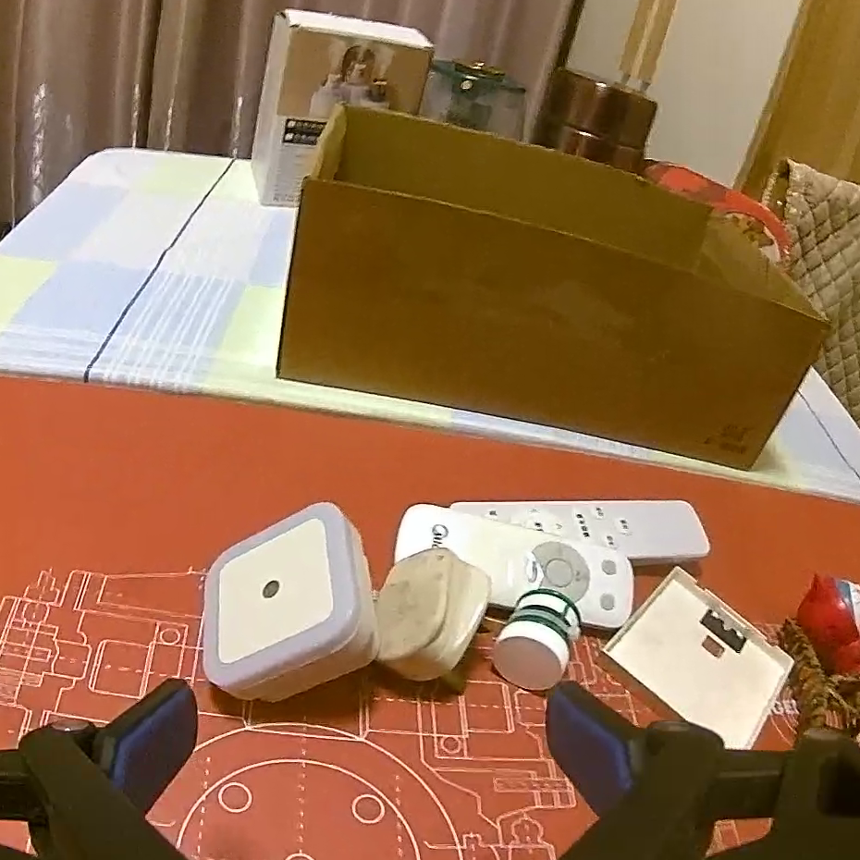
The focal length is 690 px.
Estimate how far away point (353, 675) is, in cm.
27.6
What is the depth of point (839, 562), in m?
0.402
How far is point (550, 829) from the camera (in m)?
0.241
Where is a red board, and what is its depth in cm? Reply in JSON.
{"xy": [24, 534], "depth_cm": 29.1}
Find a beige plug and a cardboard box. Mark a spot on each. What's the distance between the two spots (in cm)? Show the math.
Beige plug: at (436, 597), depth ≈ 25.8 cm
Cardboard box: at (461, 267), depth ≈ 35.1 cm
Offset across the image ≈ 16.7 cm
Depth offset = 35.1 - 25.8 = 9.3 cm
Distance = sqrt(offset across the image^2 + depth offset^2) = sqrt(16.7^2 + 9.3^2) = 19.1 cm
